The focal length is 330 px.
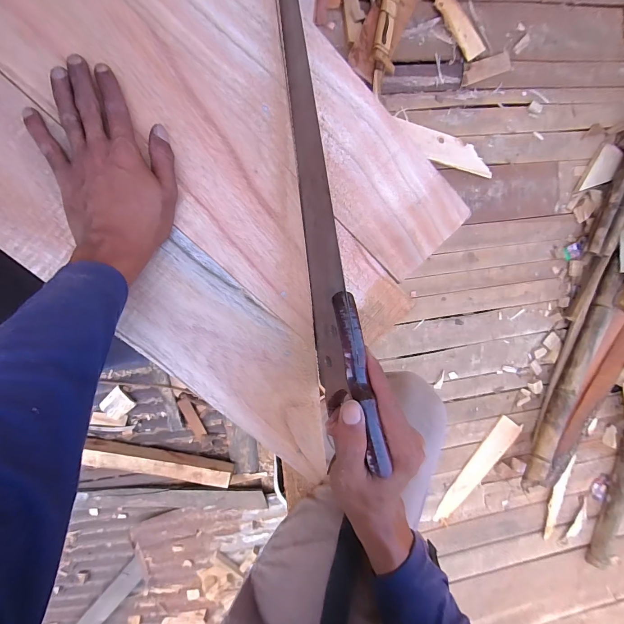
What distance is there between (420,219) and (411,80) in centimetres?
108.2

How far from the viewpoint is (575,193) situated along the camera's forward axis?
1.323 meters

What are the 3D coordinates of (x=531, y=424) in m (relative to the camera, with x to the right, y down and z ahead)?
(0.872, 0.448, 1.325)

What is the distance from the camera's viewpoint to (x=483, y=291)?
1.275m

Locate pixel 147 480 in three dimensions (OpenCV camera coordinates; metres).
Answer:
(-0.761, 0.782, 1.546)

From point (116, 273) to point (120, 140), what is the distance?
11.8 centimetres

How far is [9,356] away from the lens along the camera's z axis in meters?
0.199

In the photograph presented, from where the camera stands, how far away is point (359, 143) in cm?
35.5

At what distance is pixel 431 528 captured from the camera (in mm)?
1307

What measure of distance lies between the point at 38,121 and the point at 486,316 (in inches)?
53.88

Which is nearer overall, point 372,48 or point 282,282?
point 282,282

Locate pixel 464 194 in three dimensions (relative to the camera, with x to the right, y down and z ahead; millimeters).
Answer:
(554, -429, 1215)

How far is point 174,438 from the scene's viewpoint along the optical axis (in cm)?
158.4

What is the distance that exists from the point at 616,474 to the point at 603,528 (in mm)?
237

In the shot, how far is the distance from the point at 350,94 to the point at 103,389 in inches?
65.51

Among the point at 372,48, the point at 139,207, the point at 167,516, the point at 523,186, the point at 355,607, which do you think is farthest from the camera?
the point at 167,516

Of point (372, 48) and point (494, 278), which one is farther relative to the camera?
point (494, 278)

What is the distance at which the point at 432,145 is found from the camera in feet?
3.882

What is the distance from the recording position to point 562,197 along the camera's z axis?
4.369ft

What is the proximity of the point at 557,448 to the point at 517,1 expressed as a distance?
1637 millimetres

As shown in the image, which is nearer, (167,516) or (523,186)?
(523,186)

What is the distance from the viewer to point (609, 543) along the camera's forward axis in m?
1.401

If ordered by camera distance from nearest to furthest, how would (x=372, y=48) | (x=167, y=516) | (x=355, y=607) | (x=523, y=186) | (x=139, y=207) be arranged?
(x=139, y=207)
(x=355, y=607)
(x=372, y=48)
(x=523, y=186)
(x=167, y=516)
